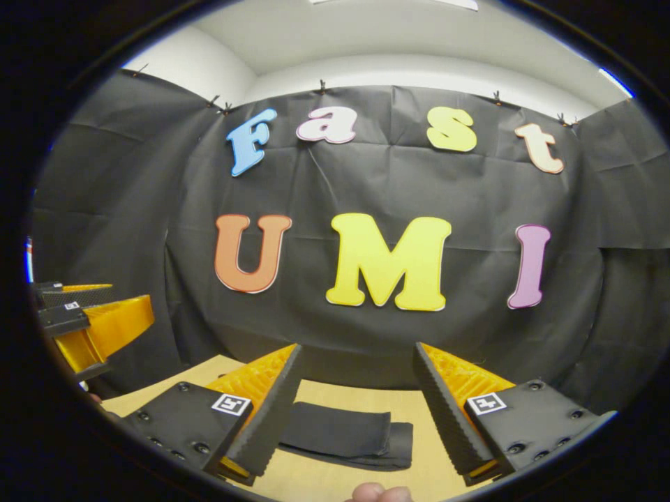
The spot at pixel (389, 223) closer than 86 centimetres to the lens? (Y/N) Y
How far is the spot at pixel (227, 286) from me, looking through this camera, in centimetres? ~69.3 centimetres
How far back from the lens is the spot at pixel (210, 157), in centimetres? ~70.0 centimetres
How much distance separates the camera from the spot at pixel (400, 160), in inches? ~26.1 inches
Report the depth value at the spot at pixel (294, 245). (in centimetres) ~69.0 centimetres
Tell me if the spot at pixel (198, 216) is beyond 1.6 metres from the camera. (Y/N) N
